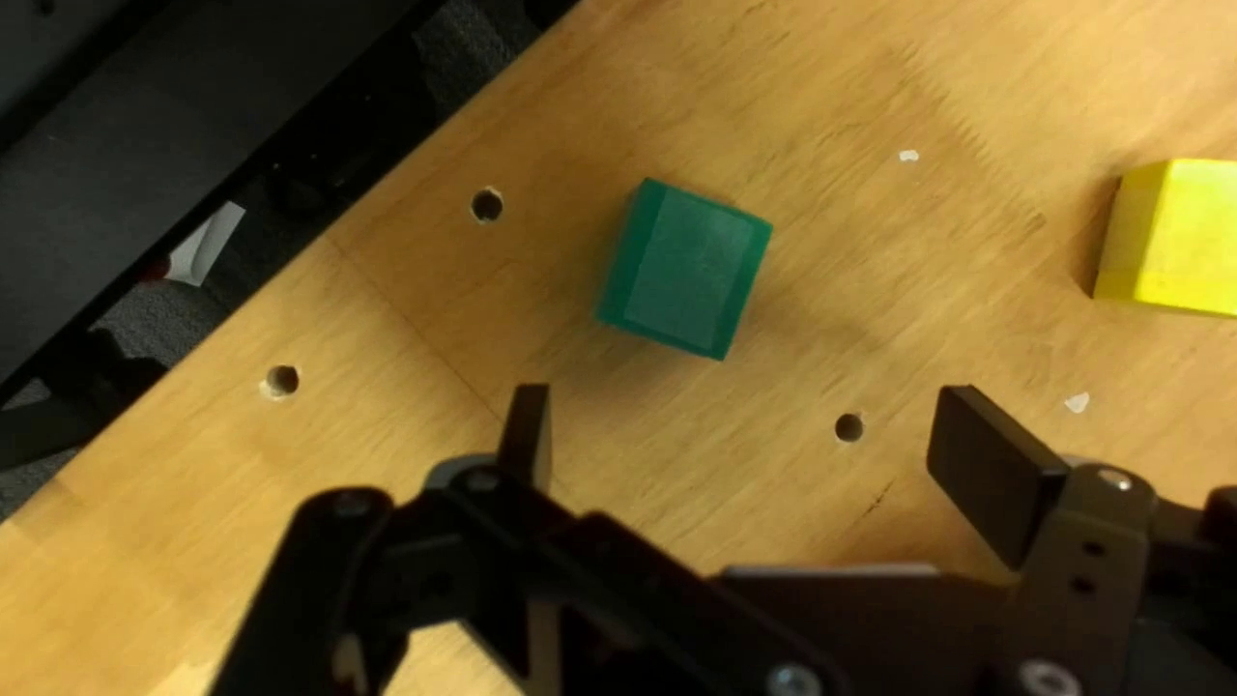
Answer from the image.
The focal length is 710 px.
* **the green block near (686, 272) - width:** 1.6 inches
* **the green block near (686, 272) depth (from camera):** 7.5 inches
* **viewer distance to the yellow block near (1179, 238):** 7.8 inches
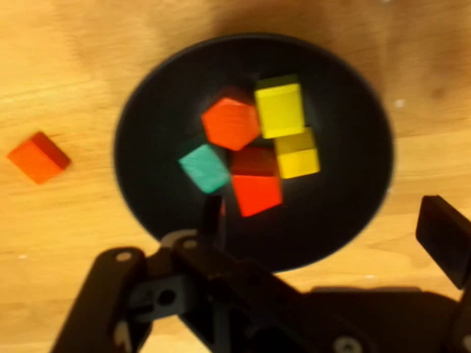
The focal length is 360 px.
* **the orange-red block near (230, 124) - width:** 1.6 inches
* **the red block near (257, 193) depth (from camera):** 10.0 inches
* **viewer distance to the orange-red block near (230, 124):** 9.6 inches
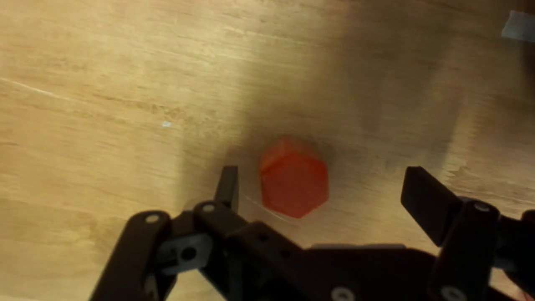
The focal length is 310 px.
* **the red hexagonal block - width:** 1.4 inches
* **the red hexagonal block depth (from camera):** 6.1 inches
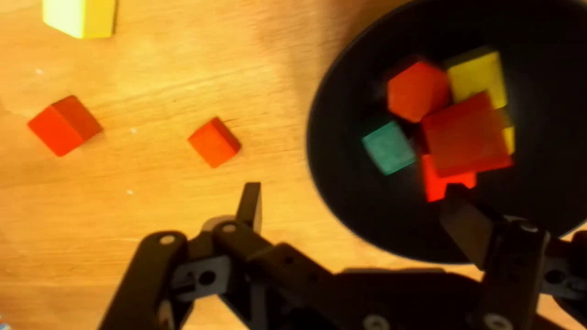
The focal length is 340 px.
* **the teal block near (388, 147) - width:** 1.1 inches
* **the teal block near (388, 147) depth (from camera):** 8.8 inches
